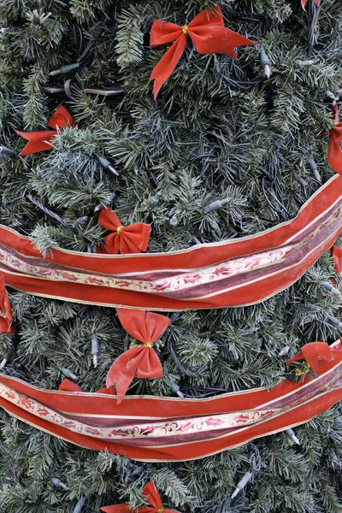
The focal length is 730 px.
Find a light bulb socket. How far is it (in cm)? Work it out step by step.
Location: (66, 69)
Endpoints: (50, 74), (79, 64)
Size in pixels = √((79 − 50)² + (74 − 64)²) = 31 px
True size ≈ 4.0 cm
Distance = focal length × true size ÷ size in pixels = 730 × 4.0 ÷ 31 = 94.2 cm
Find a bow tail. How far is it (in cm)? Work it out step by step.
Location: (168, 63)
Endpoints: (154, 97), (185, 35)
Size in pixels = √((185 − 154)² + (97 − 35)²) = 69 px
True size ≈ 8.2 cm
Distance = focal length × true size ÷ size in pixels = 730 × 8.2 ÷ 69 = 86.8 cm
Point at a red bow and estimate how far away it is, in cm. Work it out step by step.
Location: (200, 38)
Endpoints: (152, 69), (228, 28)
Size in pixels = √((228 − 152)² + (69 − 28)²) = 86 px
True size ≈ 10.2 cm
Distance = focal length × true size ÷ size in pixels = 730 × 10.2 ÷ 86 = 86.6 cm
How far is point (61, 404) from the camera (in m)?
0.96
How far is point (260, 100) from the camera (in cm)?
91.5
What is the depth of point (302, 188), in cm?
99.4
